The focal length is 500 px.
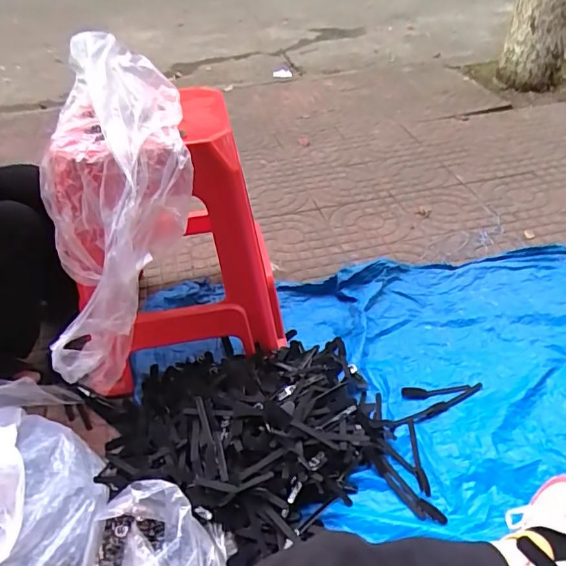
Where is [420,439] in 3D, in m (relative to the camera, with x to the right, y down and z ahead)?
(0.257, 0.291, 0.923)

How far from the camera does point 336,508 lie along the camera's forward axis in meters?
0.801

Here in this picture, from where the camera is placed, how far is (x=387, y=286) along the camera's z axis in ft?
4.039

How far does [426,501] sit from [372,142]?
4.812ft

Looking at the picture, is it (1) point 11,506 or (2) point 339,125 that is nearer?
(1) point 11,506

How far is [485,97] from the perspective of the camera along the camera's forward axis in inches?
96.20

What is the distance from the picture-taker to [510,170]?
1.890m

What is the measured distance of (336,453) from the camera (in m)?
0.846

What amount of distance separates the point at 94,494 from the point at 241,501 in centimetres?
24.5

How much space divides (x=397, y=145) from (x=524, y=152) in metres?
0.506

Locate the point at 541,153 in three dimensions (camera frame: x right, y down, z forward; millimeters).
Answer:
(1021, -512, 1959)

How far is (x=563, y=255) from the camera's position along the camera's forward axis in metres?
1.346

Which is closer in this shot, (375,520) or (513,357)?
(375,520)

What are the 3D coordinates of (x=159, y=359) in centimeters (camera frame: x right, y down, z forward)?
(-27.8, 17.2, 111.2)

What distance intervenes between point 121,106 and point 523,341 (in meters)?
0.958

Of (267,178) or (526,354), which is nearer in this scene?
(526,354)

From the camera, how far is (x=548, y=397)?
38.90 inches

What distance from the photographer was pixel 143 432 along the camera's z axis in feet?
2.986

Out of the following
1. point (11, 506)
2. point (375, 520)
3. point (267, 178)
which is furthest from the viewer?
point (267, 178)

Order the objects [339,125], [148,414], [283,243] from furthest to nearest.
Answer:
1. [339,125]
2. [283,243]
3. [148,414]

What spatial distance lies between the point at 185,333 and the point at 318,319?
36.2 centimetres

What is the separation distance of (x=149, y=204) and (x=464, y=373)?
72.7 centimetres

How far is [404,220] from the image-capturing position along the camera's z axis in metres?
1.564
